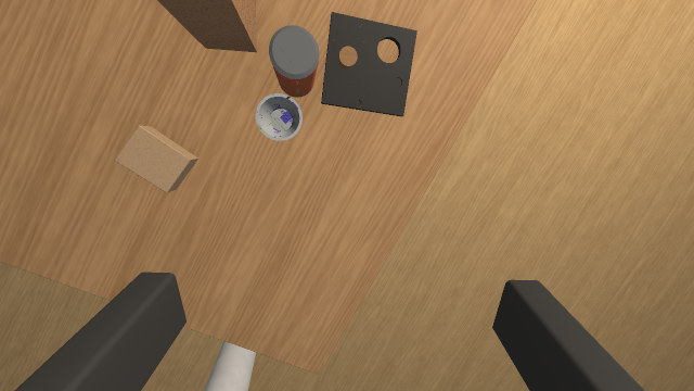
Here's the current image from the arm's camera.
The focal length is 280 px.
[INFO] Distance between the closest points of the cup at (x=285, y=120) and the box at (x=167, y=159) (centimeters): 10.6
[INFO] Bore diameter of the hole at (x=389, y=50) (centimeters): 3.7
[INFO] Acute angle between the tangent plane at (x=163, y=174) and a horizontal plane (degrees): 0
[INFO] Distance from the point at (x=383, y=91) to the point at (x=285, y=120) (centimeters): 15.7
